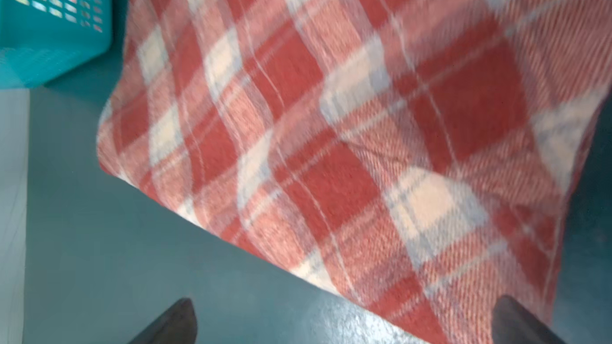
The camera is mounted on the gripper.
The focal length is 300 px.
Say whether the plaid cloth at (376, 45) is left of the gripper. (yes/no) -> No.
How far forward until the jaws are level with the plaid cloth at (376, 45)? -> 11.3 cm.
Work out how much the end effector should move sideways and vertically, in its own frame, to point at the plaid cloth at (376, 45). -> Right: 2.3 cm, up: 5.9 cm.
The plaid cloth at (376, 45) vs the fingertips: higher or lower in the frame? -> Higher.
